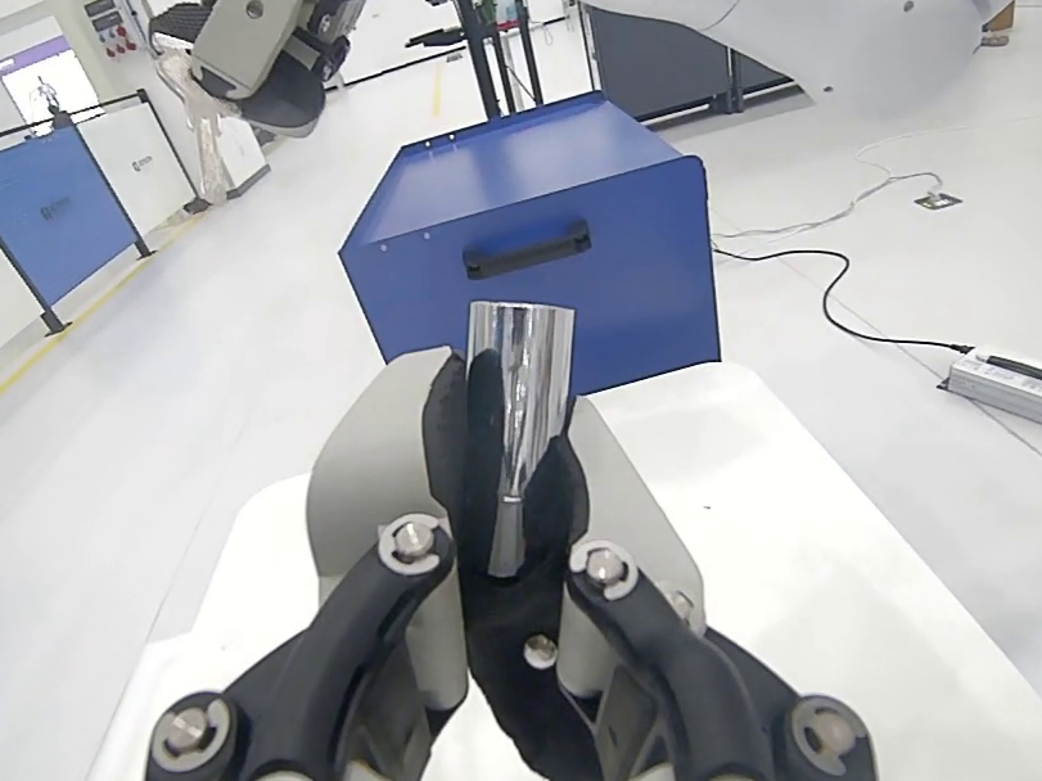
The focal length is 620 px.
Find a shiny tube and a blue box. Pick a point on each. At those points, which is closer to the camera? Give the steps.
Shiny tube: pixel (522, 379), depth ~ 11.0 cm
Blue box: pixel (528, 236), depth ~ 67.5 cm
Comparison: 11.0 < 67.5
Closer: shiny tube
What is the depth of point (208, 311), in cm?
332.0
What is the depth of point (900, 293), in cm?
182.0
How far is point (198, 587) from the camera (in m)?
1.523
